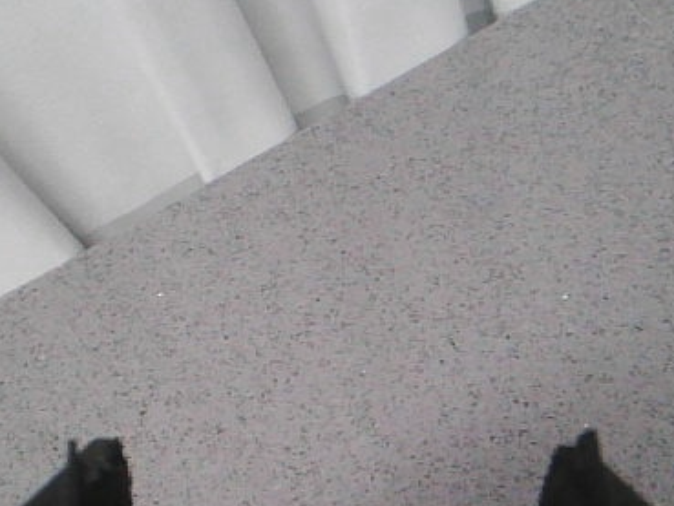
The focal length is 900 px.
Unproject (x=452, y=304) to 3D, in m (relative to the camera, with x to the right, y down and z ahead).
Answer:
(0.063, 0.028, 0.493)

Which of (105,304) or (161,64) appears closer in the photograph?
(161,64)

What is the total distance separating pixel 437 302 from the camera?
49.5cm

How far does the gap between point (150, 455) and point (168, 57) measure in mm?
213

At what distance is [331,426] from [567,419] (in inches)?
4.69

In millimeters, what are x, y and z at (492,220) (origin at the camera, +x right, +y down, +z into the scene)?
(89, -19, 517)

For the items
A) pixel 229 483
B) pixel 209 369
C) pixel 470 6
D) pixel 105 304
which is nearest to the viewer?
pixel 229 483

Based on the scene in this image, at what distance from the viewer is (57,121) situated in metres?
0.51

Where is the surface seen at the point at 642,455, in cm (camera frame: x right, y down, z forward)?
(14.4, 9.6, 42.8)

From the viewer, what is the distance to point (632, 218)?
497mm

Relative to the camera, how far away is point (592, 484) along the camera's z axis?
0.10 meters

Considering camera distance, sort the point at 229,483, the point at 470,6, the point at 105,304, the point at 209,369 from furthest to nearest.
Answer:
the point at 470,6 → the point at 105,304 → the point at 209,369 → the point at 229,483

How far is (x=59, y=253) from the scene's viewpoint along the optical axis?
0.56m

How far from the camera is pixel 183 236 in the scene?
0.56 m

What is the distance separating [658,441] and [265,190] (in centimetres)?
27.1

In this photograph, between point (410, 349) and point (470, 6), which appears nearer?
point (410, 349)

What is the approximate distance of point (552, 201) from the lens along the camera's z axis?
0.51 meters

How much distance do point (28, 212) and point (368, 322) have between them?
21.1 cm

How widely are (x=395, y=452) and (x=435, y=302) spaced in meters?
0.09

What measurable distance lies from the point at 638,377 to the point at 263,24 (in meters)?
0.28

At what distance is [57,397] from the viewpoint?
516 millimetres

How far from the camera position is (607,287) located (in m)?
0.48

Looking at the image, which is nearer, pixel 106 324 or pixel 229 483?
pixel 229 483
